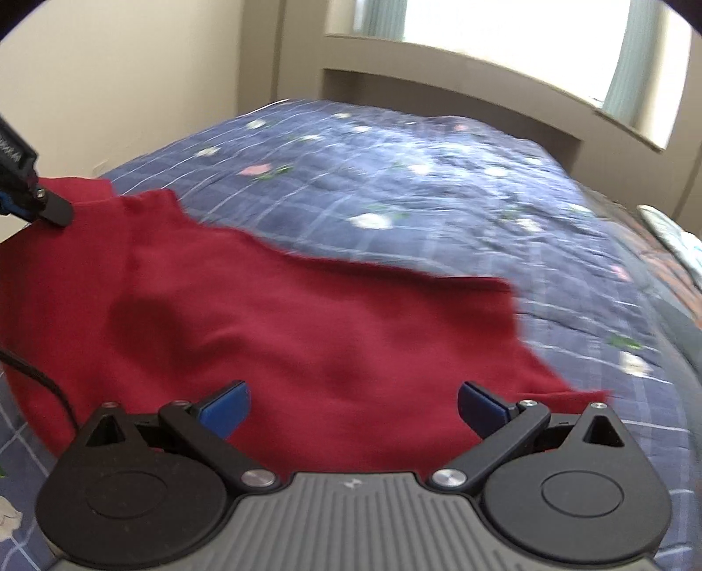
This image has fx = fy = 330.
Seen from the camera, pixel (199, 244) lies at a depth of 0.27 metres.
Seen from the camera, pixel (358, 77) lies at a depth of 1.67 metres.
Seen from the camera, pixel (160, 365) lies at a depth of 0.19 metres.
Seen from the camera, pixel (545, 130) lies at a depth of 1.49 metres.
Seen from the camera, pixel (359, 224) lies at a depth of 0.38 metres.
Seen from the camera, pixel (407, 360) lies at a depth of 0.21 metres.
